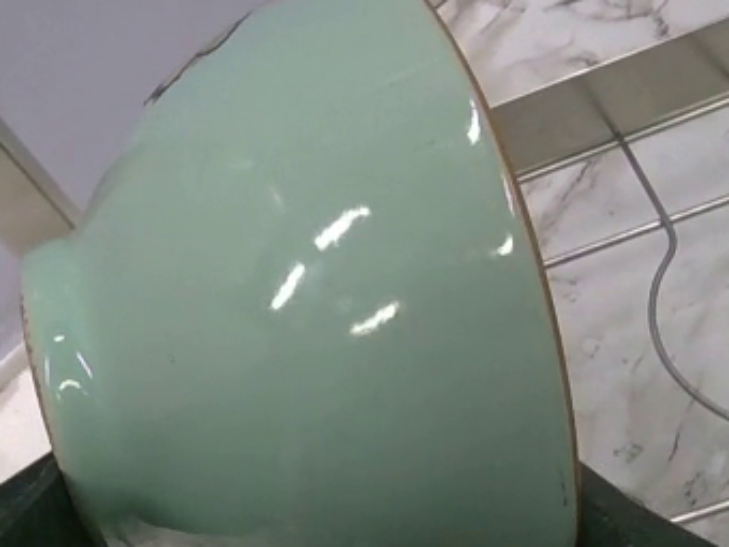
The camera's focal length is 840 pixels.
Question: depth from camera for the surface at (704, 262)
(in mm) Roughly is fine. Number only.
Answer: 282

Question: Let me know the depth of the surface at (702, 170). (in mm) Roughly is fine. Number only.
Answer: 307

Question: I want to know how far the surface at (691, 174) is from the camera. (in mm) Roughly is fine. Number only.
Answer: 307

Question: For this image, determine the depth of the surface at (650, 121). (in mm) Roughly is fine. Number only.
Answer: 262

Question: From where this photo was taken, how far away is the surface at (412, 530), in mm? Roughly is fine. Number only.
Answer: 100

